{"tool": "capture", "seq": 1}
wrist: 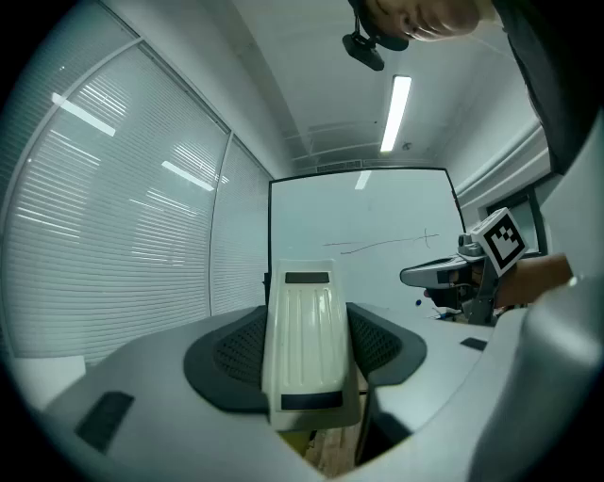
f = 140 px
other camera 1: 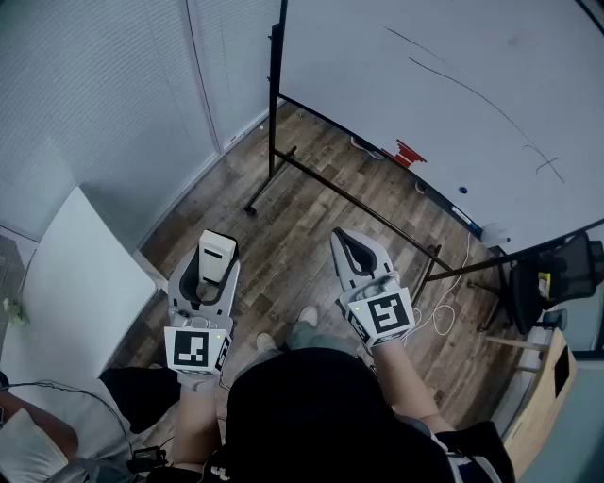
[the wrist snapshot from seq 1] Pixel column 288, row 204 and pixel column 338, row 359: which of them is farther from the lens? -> Pixel column 288, row 204.
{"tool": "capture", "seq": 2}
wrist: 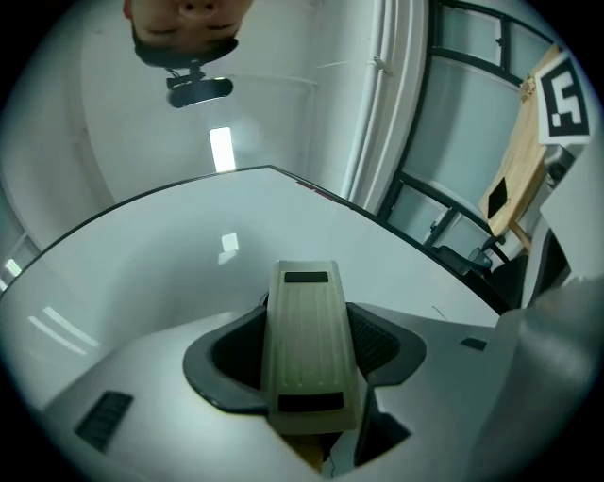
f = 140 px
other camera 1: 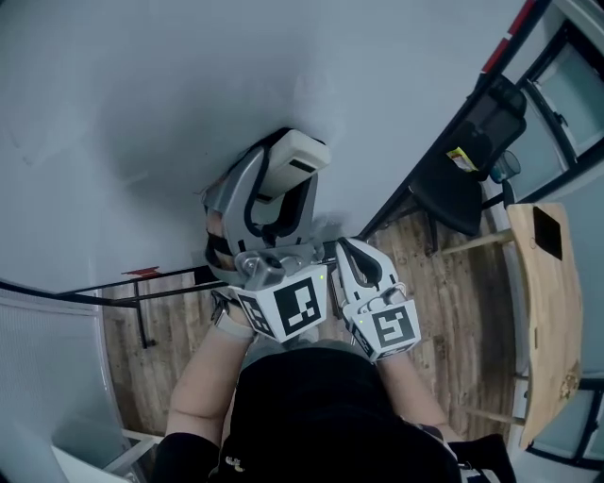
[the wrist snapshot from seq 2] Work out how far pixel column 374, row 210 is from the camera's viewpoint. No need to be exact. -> Approximately 166 centimetres.
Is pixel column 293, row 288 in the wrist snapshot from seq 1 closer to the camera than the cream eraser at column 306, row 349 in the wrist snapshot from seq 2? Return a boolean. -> False
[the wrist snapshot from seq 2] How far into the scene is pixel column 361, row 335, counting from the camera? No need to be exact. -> Approximately 7 centimetres.
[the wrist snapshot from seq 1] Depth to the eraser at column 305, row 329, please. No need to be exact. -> Approximately 8 centimetres.
